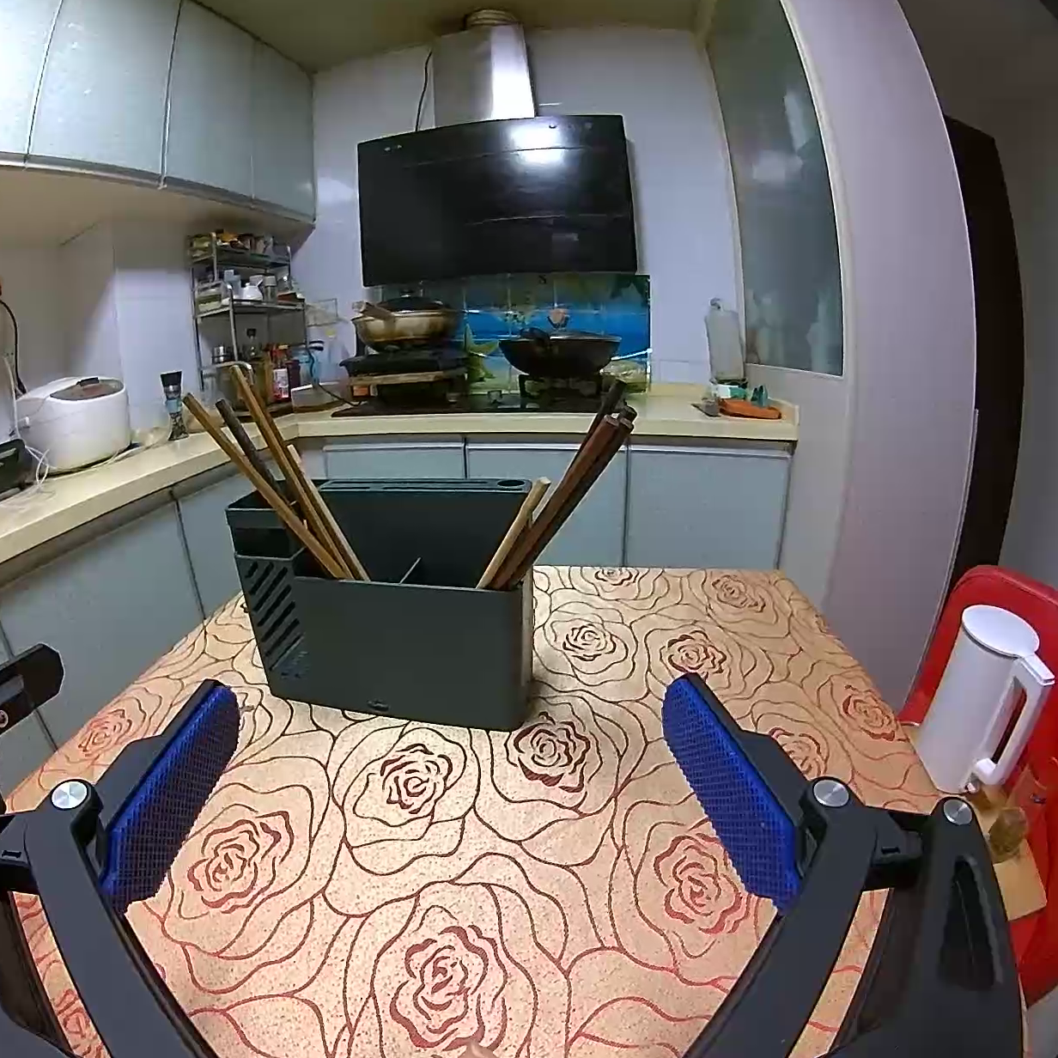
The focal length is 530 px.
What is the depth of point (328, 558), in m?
0.346
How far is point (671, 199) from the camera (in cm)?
129.9
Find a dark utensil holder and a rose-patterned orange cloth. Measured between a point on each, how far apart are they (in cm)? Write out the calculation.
Dark utensil holder: at (423, 647), depth ~ 34.9 cm
Rose-patterned orange cloth: at (380, 895), depth ~ 23.3 cm
Gap across the image ~ 11.8 cm
Depth gap = 34.9 - 23.3 = 11.6 cm
Straight-line distance = sqrt(gap across the image**2 + depth gap**2) = sqrt(11.8**2 + 11.6**2) = 16.5 cm
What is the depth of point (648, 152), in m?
1.258
